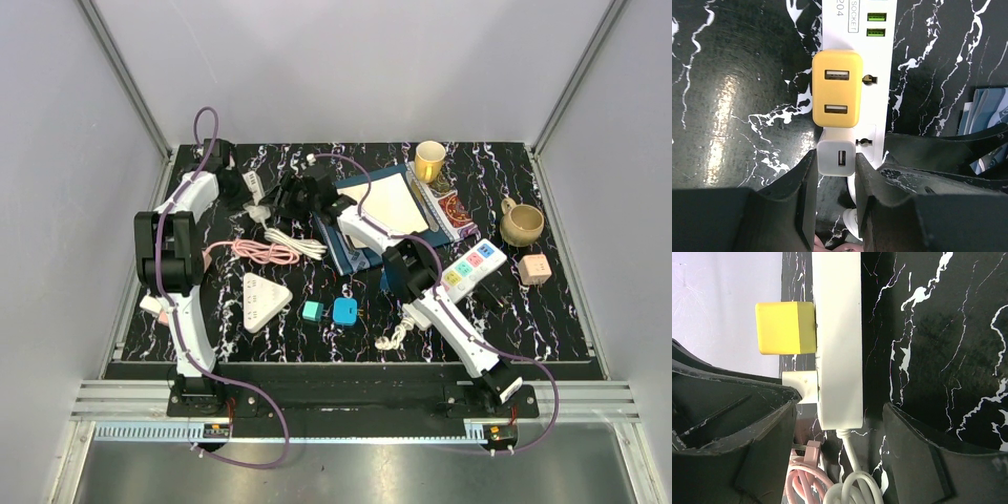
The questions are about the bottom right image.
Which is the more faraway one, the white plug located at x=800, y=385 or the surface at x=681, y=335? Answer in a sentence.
Out of the white plug located at x=800, y=385 and the surface at x=681, y=335, the one further from the camera is the surface at x=681, y=335.

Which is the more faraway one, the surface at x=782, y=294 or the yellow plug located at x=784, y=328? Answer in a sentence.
Out of the surface at x=782, y=294 and the yellow plug located at x=784, y=328, the one further from the camera is the surface at x=782, y=294.

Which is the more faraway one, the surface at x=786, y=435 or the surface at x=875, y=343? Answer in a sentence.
Out of the surface at x=786, y=435 and the surface at x=875, y=343, the one further from the camera is the surface at x=875, y=343.

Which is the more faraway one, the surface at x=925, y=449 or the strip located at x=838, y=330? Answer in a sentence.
Out of the surface at x=925, y=449 and the strip located at x=838, y=330, the one further from the camera is the strip located at x=838, y=330.

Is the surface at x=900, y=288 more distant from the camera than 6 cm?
Yes.

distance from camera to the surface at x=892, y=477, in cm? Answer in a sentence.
The surface at x=892, y=477 has a depth from the camera of 15.3 cm.

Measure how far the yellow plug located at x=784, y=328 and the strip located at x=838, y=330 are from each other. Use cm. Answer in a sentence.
The 3D distance between the yellow plug located at x=784, y=328 and the strip located at x=838, y=330 comes to 4.5 cm.

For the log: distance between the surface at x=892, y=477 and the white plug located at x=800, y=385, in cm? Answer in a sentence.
Taking depth into account, the surface at x=892, y=477 and the white plug located at x=800, y=385 are 9.9 cm apart.

